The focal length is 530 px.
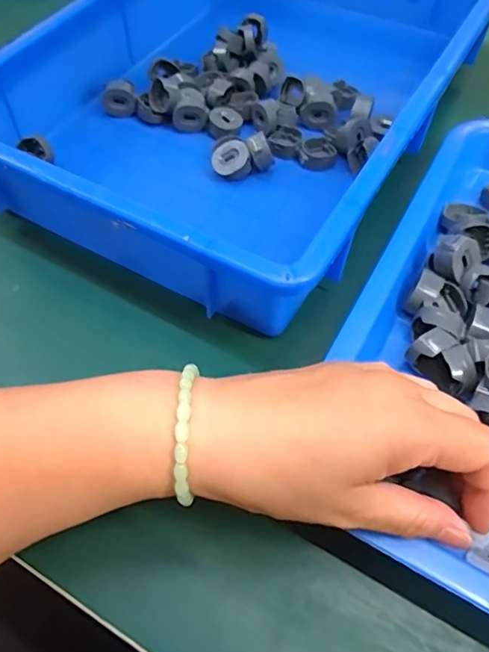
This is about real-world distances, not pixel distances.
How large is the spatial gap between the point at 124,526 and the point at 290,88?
36.8cm

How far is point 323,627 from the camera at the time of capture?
243 millimetres

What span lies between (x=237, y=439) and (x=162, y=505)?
0.269ft

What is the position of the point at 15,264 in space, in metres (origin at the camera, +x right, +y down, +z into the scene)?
(-0.161, -0.044, 0.357)

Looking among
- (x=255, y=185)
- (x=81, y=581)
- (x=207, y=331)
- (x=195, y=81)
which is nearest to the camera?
(x=81, y=581)

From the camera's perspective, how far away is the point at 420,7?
0.519 metres

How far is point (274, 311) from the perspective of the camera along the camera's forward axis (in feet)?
0.996

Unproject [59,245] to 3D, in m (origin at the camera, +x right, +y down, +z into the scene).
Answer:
(-0.133, -0.058, 0.366)

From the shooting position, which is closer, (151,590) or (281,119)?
(151,590)

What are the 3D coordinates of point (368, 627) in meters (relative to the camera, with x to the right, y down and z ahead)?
(0.055, 0.135, 0.244)

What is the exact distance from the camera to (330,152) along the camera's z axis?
417mm

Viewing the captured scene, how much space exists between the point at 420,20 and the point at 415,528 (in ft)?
1.634

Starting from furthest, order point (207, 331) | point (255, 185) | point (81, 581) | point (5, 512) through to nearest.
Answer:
point (255, 185), point (207, 331), point (81, 581), point (5, 512)

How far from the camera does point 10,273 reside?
0.353 m

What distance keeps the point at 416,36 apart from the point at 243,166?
28.9 centimetres

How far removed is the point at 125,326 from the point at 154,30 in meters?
0.326

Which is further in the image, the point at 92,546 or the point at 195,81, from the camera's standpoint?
the point at 195,81

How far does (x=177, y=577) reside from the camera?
0.247m

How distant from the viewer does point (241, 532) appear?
0.261 m

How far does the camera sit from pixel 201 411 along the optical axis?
209 mm

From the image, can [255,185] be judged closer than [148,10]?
Yes

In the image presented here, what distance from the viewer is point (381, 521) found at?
223mm

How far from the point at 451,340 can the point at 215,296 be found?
134mm
